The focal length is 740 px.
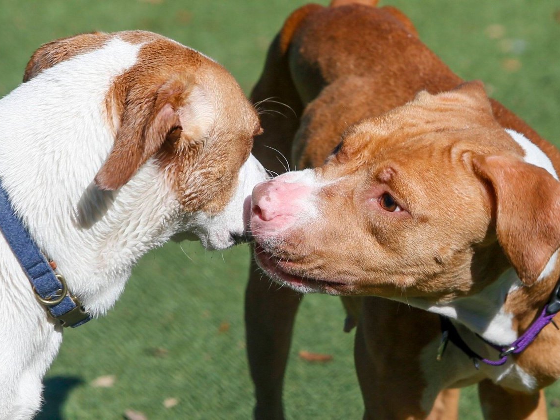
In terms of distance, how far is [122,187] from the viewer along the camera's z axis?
3005 mm

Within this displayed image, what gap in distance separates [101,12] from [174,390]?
23.2 ft

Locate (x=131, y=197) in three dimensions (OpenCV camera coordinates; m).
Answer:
(-0.61, -0.05, 3.05)

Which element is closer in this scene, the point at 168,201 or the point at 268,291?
the point at 168,201

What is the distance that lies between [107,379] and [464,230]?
10.7 ft

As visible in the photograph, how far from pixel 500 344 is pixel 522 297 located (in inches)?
9.9

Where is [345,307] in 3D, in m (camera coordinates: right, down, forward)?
(0.38, 0.57, 4.31)

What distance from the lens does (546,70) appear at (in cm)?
889

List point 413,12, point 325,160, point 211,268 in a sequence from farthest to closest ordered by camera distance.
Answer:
point 413,12 > point 211,268 > point 325,160

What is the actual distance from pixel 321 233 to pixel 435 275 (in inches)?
20.5

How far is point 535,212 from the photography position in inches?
111

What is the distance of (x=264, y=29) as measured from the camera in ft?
33.7

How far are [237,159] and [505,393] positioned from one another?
192 cm

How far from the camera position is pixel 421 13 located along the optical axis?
10179mm

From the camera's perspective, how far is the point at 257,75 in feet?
30.6

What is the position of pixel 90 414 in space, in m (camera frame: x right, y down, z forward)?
(-1.28, 1.38, 5.01)

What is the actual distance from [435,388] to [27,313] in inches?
74.9

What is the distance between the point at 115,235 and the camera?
3081 millimetres

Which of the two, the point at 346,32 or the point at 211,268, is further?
the point at 211,268

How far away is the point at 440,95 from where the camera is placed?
366 cm

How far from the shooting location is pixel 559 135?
769cm

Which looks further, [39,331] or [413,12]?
[413,12]

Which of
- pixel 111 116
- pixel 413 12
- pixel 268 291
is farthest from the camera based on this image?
pixel 413 12
